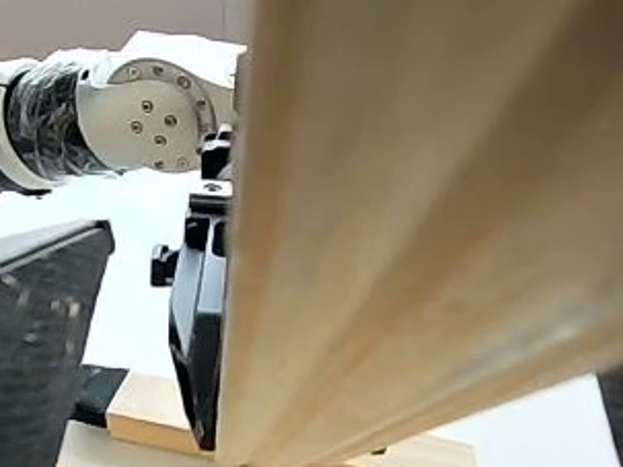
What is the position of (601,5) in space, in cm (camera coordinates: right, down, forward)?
(3.7, -2.9, 7.5)

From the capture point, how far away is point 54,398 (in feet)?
0.290

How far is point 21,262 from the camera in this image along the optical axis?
81 millimetres

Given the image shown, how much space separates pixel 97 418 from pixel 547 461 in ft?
0.850

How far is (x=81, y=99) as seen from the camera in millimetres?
341

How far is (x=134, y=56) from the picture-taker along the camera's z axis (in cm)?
32.8

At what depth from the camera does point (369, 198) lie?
8.8 cm

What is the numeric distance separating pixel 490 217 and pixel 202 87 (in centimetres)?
26.5

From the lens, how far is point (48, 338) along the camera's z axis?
8.7 centimetres

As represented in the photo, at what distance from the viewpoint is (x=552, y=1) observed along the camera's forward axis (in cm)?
7.7

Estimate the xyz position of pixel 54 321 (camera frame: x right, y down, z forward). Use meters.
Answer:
(-0.034, 0.012, 0.088)

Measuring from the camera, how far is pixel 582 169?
75 millimetres

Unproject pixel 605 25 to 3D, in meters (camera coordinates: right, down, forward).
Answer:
(0.038, -0.027, 0.076)

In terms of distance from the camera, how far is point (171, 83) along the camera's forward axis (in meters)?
0.326
